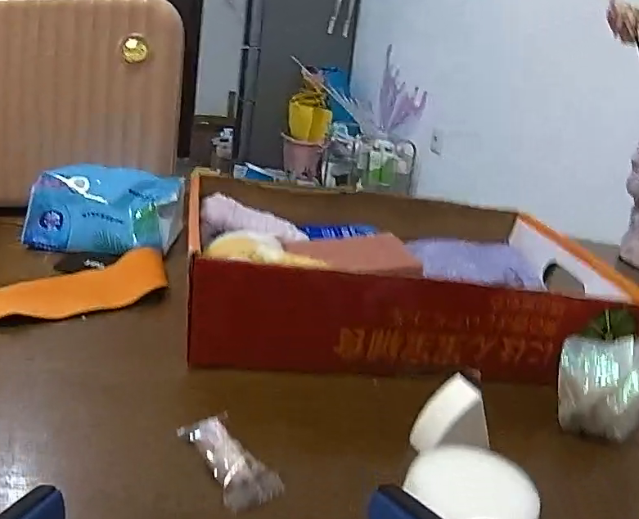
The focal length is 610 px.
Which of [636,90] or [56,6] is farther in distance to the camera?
[636,90]

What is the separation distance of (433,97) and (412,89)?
222 mm

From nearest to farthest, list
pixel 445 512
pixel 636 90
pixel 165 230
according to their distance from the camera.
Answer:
pixel 445 512
pixel 165 230
pixel 636 90

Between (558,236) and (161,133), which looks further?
(161,133)

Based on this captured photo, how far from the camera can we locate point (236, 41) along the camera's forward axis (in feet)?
15.139

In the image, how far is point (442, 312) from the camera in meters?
0.361

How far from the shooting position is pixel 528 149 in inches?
60.75

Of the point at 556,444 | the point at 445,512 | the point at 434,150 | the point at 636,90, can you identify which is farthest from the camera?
the point at 434,150

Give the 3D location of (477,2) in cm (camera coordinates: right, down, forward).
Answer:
(52.9, -83.3, 181.5)

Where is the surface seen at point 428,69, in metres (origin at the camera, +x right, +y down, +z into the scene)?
(0.419, -0.710, 2.195)

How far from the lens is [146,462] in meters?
0.260

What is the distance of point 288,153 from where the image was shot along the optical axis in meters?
2.994

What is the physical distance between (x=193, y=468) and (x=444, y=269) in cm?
31.0

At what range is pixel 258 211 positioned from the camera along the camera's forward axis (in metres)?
0.548

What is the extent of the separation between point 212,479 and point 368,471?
0.250 ft

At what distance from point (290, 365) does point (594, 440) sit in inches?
7.76

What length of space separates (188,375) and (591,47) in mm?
1314

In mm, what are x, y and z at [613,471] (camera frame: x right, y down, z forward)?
(175, 115, 311)

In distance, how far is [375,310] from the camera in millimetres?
353

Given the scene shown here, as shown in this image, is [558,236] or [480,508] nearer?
[480,508]

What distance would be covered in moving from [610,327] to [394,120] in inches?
86.92

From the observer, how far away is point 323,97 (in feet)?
9.425

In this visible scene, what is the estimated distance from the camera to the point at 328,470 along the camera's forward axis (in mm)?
278
